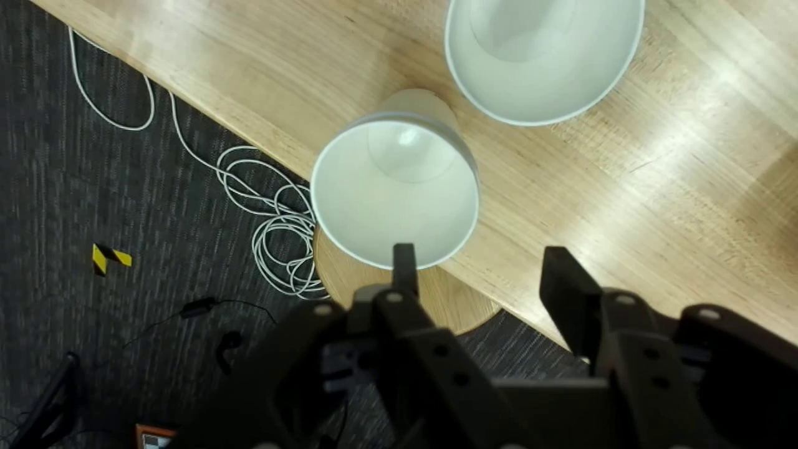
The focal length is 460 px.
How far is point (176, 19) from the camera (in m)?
0.287
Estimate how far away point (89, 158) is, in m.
1.489
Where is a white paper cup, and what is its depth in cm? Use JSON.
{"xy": [361, 186], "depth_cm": 24.0}
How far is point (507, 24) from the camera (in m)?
0.257
